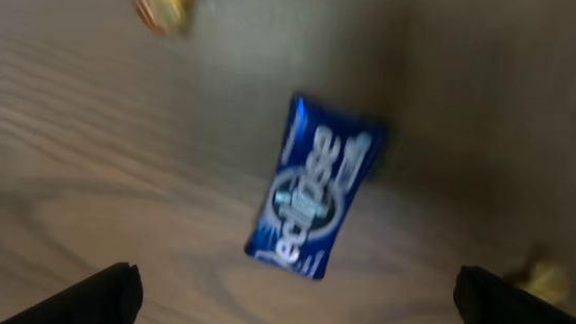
(1) please estimate depth for the blue candy bar at x=314, y=187
Reply in plain English.
Solution: The blue candy bar at x=314, y=187 sits about 13.4 cm away.
(2) please estimate depth for the spot at pixel x=400, y=143
Reply in plain English.
Solution: The spot at pixel x=400, y=143 sits about 14.7 cm away.
(3) please estimate depth for the spot at pixel x=421, y=34
Reply in plain English.
Solution: The spot at pixel x=421, y=34 sits about 13.3 cm away.
